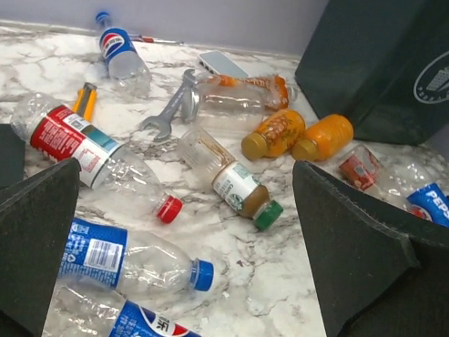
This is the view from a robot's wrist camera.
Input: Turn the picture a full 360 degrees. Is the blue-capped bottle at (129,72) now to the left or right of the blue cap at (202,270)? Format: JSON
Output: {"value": "left"}
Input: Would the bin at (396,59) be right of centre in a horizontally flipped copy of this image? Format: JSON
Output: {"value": "no"}
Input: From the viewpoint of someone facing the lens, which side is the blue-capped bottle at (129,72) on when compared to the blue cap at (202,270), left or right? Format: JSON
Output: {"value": "right"}
